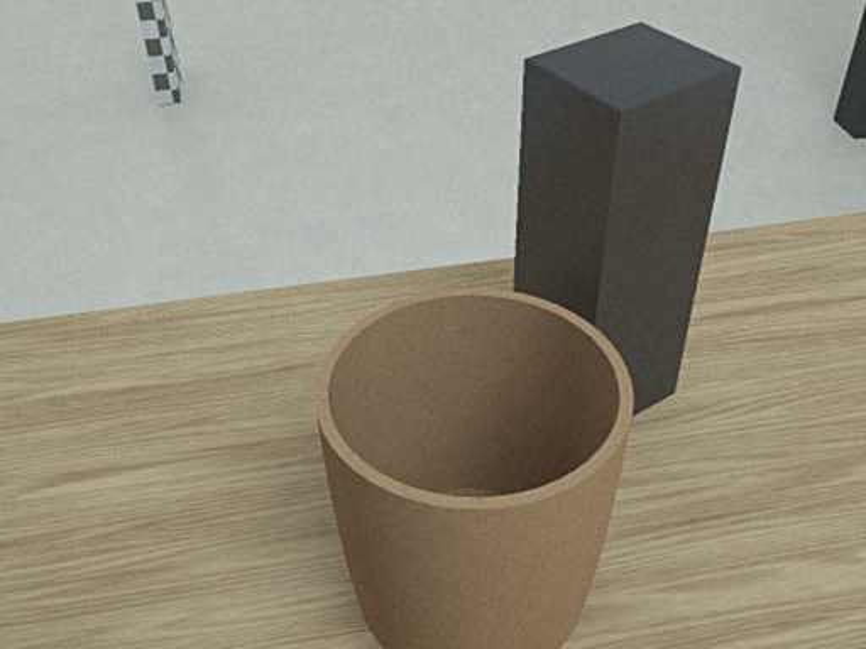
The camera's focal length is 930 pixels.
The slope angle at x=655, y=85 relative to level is 1 deg.
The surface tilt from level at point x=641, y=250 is 90 deg.
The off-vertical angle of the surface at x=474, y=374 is 2 deg.
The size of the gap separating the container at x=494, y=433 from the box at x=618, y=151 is 3.8 cm.
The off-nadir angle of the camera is 50 deg.
